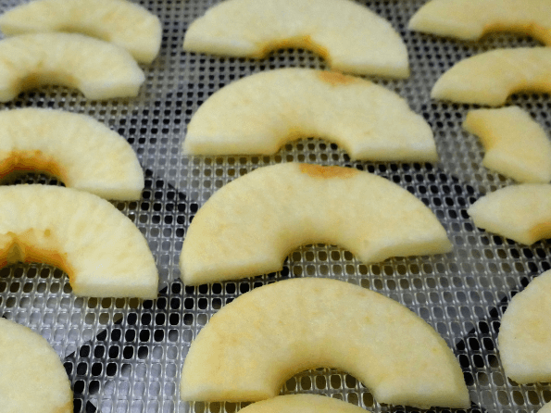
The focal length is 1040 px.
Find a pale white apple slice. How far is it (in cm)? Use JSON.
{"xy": [319, 340], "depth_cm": 25.4}
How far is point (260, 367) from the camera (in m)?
0.250
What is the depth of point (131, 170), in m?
0.292
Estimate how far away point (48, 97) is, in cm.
32.6
